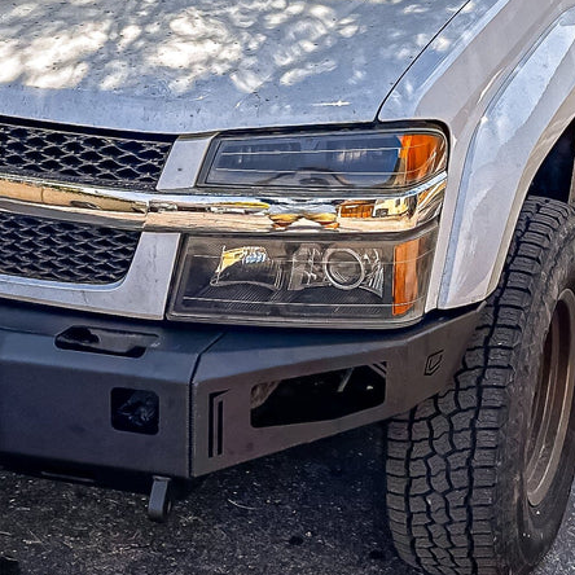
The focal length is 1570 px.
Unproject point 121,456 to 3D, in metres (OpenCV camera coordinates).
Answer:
(-0.31, 0.31, 2.95)

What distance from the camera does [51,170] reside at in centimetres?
298

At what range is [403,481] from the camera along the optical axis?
11.0 ft

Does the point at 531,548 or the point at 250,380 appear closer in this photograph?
the point at 250,380

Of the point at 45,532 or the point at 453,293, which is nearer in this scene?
the point at 453,293

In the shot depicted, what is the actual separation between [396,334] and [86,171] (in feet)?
2.17

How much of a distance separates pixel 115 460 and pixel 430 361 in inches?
24.5

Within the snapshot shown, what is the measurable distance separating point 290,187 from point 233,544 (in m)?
1.17

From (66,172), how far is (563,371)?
1.39m

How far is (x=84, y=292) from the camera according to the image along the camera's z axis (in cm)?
301

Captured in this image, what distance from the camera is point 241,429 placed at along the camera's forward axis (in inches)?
116

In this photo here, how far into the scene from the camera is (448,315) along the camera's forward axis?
3074mm

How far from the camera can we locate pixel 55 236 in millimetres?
3029

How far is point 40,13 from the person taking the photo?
10.6 ft

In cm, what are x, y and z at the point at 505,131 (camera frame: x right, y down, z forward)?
(44, -31, 315)

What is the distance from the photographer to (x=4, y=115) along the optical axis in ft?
9.76

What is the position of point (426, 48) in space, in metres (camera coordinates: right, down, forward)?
(0.28, -0.47, 3.09)

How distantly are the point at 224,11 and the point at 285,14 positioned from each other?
0.42 feet

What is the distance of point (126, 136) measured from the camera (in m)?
2.93

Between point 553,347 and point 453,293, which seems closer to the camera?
point 453,293

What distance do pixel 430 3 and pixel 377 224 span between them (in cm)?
61
